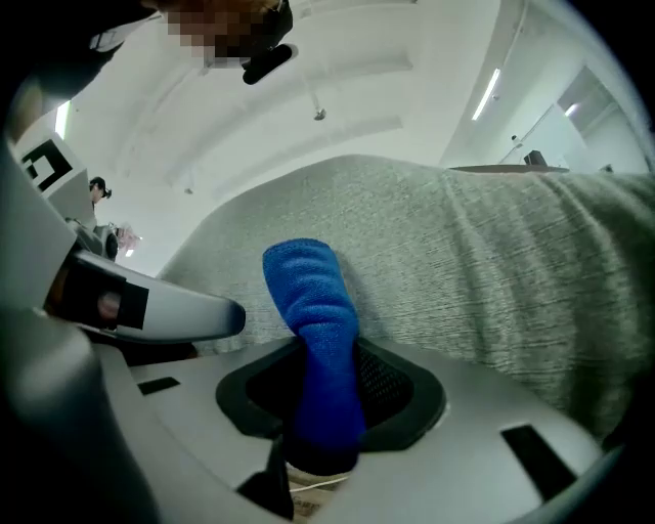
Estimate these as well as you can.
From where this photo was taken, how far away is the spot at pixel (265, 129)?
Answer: ~2.31 metres
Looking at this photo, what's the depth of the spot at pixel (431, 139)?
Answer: ~1.91 metres
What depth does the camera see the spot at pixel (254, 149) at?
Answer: ~2.71 metres
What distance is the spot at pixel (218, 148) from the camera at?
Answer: ~2.33 metres
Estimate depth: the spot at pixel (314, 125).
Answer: ~2.49 metres
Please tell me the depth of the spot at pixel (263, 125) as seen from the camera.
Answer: ~2.21 metres
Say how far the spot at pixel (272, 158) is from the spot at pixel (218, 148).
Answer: ~1.21 metres
